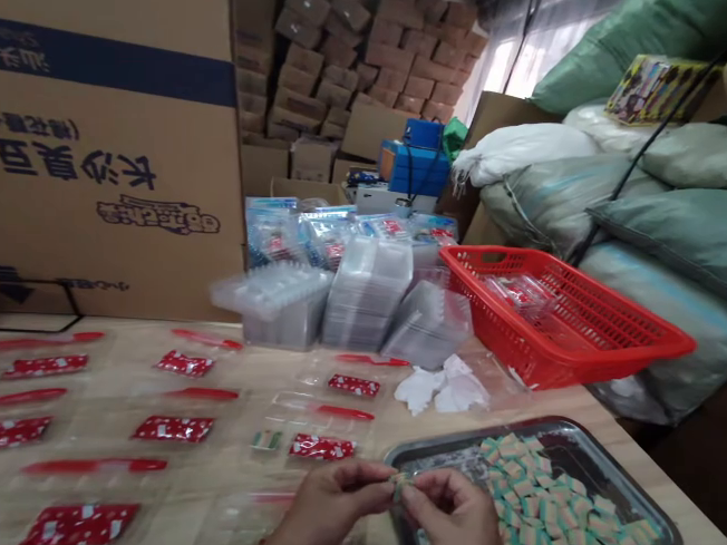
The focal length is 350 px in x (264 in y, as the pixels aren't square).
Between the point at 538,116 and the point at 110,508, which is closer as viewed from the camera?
the point at 110,508

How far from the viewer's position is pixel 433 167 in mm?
1687

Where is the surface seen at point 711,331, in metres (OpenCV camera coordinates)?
(0.625, 0.142, 0.551)

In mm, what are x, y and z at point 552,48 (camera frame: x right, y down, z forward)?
(1423, -2251, 2478)

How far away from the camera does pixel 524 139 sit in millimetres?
1078

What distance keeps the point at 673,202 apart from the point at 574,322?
38.9 cm

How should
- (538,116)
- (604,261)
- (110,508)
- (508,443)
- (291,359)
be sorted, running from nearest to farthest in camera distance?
(110,508) → (508,443) → (291,359) → (604,261) → (538,116)

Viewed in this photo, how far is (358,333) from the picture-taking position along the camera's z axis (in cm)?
60.2

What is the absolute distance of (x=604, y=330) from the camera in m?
0.680

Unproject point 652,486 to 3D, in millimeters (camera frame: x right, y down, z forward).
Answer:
(379, 376, 414)

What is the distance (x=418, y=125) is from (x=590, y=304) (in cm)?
145.4

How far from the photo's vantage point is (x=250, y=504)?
0.380 m

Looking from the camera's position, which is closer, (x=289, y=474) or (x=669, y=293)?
(x=289, y=474)

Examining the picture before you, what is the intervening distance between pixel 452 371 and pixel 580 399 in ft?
0.756

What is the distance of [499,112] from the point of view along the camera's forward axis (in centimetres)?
124.7

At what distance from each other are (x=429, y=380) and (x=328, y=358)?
0.565ft

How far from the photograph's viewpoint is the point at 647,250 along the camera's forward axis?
0.696 metres

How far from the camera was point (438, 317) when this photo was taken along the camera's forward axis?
536 mm

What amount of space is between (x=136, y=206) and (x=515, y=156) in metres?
1.031

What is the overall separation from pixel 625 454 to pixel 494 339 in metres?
0.281

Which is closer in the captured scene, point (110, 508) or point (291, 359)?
point (110, 508)

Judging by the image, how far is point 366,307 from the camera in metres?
0.566

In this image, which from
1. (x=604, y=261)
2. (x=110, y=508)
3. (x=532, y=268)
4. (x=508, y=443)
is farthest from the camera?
(x=532, y=268)
